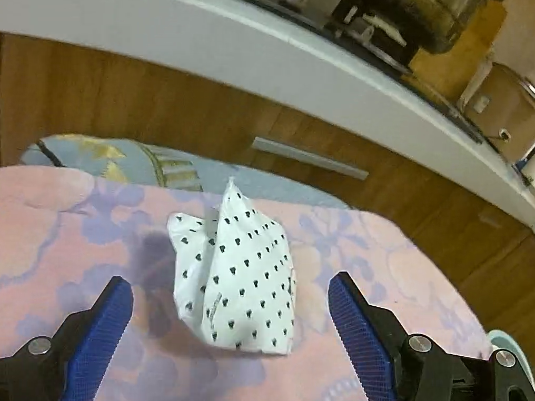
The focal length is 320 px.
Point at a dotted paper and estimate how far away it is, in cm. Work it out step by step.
Pixel: (236, 277)
Opposite edges: (226, 189), (240, 350)
Size in the image = sqrt((240 - 226)^2 + (350 - 189)^2) = 162 px
True size ≈ 7.9 cm
Depth = focal length * true size / size in the image = 320 * 7.9 / 162 = 15.6 cm
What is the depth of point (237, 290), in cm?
14.1
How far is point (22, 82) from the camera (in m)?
0.21
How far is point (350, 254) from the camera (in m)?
0.24
